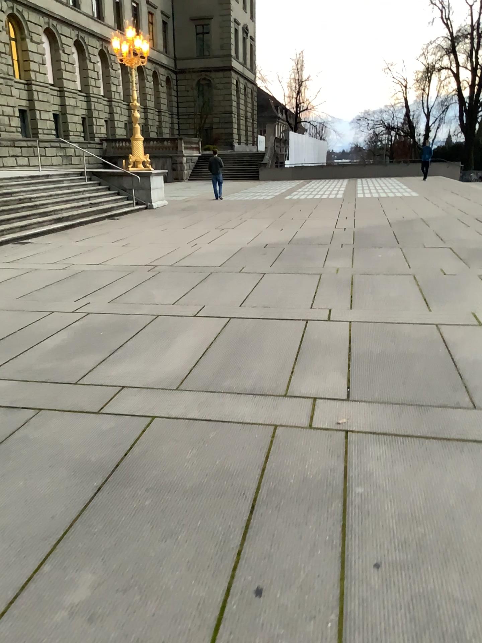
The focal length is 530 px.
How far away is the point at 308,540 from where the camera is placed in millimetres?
2145

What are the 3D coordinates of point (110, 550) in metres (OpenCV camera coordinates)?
(-0.51, 0.93, 2.11)

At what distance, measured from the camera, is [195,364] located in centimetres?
403

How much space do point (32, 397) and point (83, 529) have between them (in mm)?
1509

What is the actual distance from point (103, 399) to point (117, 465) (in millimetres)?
832

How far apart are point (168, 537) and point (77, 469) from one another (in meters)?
0.73

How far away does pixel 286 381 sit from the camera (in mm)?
3684

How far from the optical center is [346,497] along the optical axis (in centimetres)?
241

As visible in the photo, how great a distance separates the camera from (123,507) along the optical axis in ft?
7.76

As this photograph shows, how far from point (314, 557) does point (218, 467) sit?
0.75m

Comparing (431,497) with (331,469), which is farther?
(331,469)

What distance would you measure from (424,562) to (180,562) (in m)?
0.93

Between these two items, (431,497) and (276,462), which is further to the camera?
(276,462)

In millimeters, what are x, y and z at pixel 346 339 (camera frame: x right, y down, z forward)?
(902, 209, 4508)

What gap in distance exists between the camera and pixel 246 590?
1.90m

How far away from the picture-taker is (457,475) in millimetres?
2562

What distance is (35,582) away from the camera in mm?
1951

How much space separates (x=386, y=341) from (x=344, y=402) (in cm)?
126

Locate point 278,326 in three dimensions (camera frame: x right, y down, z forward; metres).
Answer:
(0.35, 0.11, 4.86)

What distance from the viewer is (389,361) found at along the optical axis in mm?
4020
